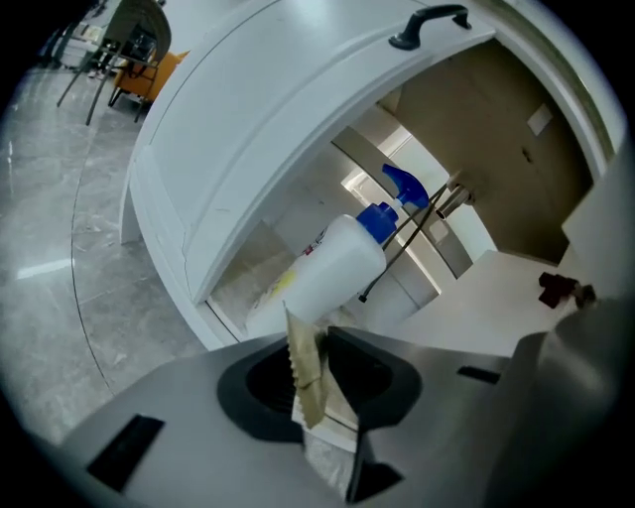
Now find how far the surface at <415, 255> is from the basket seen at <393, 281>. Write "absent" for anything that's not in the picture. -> absent
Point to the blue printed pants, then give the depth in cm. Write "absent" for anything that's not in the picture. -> absent
Is a white spray bottle in the frame? -> yes
